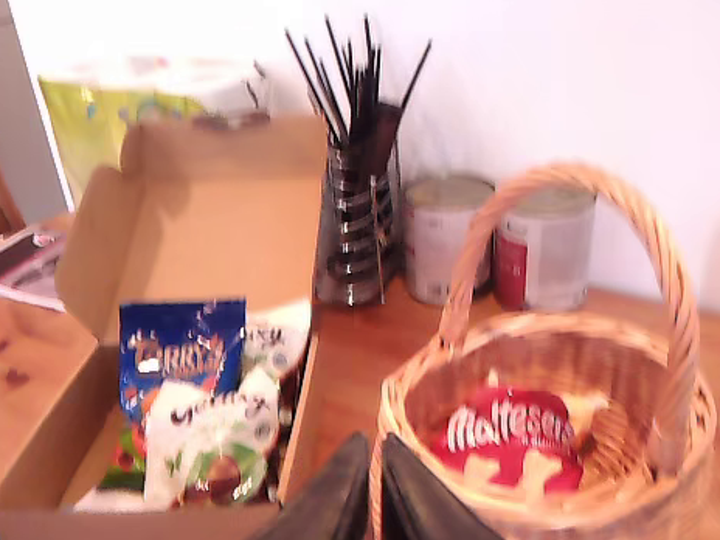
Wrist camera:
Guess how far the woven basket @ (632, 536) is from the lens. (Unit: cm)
The camera is 36.8 centimetres from the woven basket @ (632, 536).
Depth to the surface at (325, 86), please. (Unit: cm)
The surface at (325, 86) sits about 75.4 centimetres away.
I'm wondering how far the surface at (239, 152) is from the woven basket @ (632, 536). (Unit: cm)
Approximately 51.8 centimetres.
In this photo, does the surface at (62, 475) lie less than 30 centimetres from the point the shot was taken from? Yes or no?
No.
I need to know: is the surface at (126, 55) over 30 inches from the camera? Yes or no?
Yes.
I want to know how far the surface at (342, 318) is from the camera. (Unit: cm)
Close to 77.0 centimetres.
